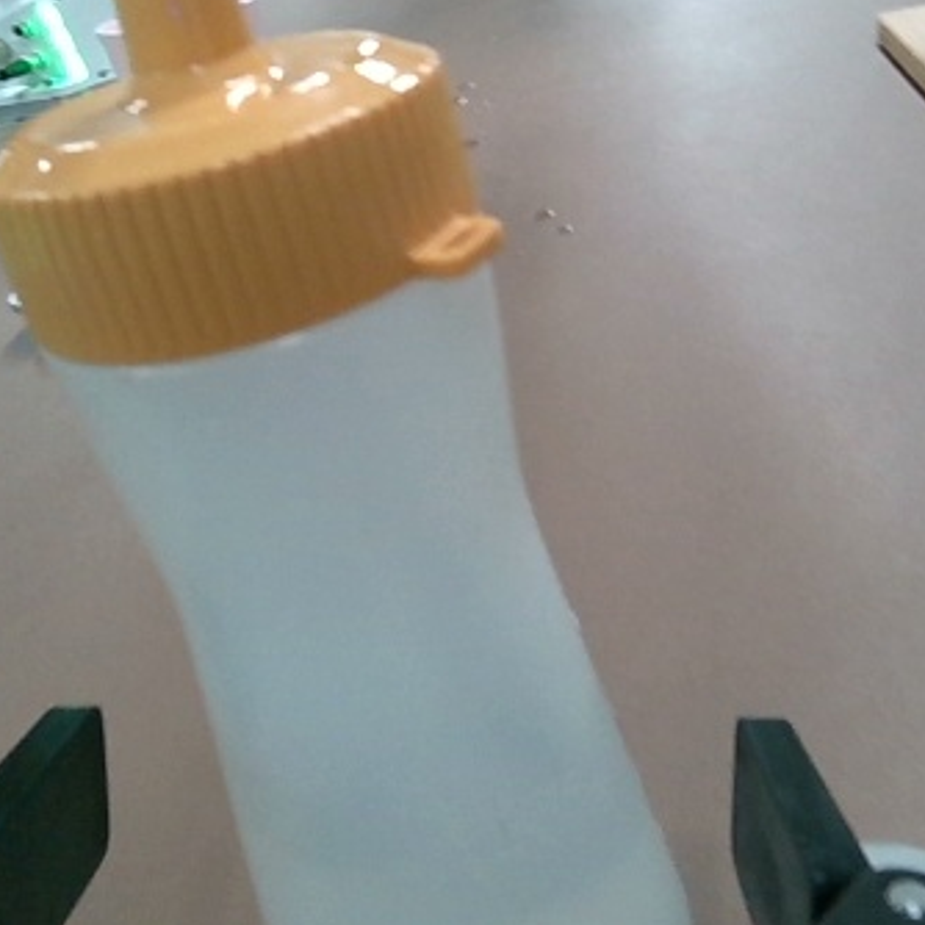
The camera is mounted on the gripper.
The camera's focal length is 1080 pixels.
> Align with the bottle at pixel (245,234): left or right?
left
